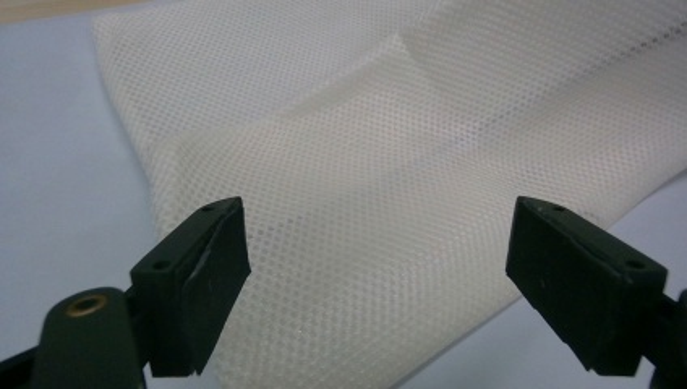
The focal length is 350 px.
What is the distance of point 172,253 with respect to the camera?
71mm

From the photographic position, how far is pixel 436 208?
8.36 inches

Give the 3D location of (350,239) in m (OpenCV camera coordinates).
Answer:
(0.004, 0.024, 0.194)

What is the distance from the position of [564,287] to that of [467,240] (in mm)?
127

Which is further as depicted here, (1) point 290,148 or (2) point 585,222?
(1) point 290,148

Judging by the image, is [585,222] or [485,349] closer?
[585,222]

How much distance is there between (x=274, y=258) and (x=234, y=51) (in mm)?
154

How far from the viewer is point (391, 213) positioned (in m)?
0.21

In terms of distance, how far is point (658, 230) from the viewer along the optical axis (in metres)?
0.23

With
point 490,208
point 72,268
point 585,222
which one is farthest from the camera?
point 490,208

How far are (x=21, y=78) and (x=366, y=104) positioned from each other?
0.715 feet

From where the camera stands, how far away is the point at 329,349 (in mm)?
164

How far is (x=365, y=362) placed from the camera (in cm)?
16.4

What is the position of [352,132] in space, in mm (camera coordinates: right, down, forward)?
(6, -41, 231)

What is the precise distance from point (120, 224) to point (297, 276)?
0.10 meters

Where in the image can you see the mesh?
(389,187)

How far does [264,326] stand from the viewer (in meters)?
0.17

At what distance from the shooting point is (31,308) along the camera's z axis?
0.531 ft
